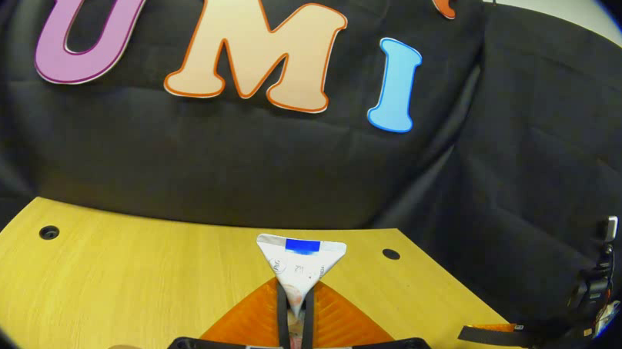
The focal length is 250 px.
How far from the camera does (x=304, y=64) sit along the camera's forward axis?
0.475 meters

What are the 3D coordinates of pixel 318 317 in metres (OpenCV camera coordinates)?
(0.004, 0.073, 0.094)

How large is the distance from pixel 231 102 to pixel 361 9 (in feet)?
1.348

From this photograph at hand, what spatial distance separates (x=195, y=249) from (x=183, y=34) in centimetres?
49.2

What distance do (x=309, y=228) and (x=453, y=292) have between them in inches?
18.40

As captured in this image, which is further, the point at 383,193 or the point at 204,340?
the point at 383,193

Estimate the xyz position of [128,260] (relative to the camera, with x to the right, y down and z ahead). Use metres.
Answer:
(-0.339, 0.183, 0.343)

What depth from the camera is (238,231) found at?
0.571 meters

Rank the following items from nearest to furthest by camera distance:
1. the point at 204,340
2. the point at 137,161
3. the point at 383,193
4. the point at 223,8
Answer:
the point at 204,340 → the point at 223,8 → the point at 137,161 → the point at 383,193

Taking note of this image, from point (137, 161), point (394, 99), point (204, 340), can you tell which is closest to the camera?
point (204, 340)

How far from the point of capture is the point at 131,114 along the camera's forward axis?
1.229 ft

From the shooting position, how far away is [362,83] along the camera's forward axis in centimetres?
54.5

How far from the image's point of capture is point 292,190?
1.950ft

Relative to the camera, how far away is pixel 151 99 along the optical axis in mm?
381

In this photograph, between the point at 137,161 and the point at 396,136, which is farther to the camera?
the point at 396,136

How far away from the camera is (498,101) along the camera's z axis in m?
0.671

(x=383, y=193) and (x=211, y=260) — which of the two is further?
(x=383, y=193)

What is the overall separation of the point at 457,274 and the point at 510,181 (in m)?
0.429

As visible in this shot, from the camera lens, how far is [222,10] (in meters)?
0.356

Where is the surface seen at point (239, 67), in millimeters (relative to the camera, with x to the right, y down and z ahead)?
(-137, -240, 427)

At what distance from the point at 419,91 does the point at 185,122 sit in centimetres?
61.3

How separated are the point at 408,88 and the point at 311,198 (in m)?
0.429

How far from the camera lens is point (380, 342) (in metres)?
0.067
